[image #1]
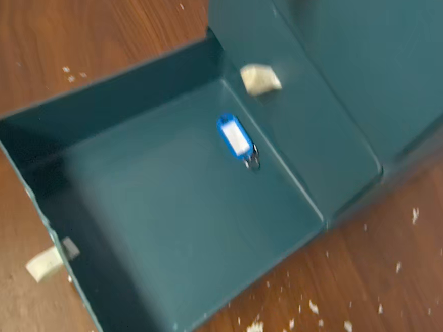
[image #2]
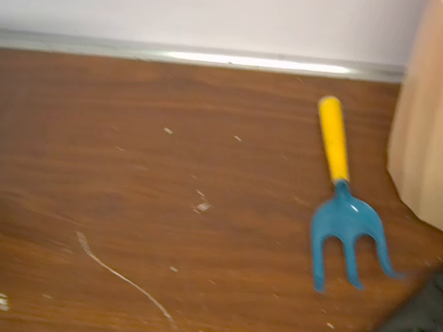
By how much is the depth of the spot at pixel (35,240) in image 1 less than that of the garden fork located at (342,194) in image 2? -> 6.7 cm
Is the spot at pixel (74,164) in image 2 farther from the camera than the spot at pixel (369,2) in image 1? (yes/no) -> yes
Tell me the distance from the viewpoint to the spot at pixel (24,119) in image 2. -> 45.9 cm
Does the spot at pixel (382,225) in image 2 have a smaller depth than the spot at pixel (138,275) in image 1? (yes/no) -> no
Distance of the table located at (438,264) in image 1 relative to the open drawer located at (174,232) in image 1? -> 27.8 cm
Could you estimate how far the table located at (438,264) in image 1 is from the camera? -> 33.9 cm
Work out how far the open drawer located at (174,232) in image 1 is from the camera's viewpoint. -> 29.9 cm
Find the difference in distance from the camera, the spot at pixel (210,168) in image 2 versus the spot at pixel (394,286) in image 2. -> 9.4 cm
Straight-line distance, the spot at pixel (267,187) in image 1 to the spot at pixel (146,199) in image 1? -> 11.6 cm
